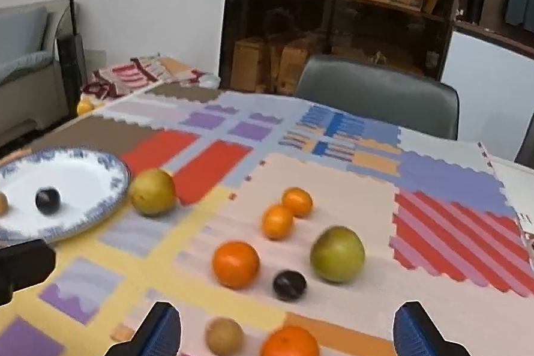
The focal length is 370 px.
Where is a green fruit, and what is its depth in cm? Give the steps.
Position in the image: (336, 252)
Endpoints: (318, 275), (357, 236)
Apparent span = √((357 − 318)² + (275 − 236)²) = 55 px
Actual span ≈ 4.7 cm
Distance from the camera = focal length × actual span / apparent span = 370 × 4.7 / 55 = 31.6 cm
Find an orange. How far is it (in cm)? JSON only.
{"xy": [289, 352], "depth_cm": 22.4}
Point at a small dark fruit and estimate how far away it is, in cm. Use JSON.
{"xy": [289, 284], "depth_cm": 29.1}
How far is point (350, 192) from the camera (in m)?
0.468
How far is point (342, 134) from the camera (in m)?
0.634
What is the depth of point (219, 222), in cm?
37.9
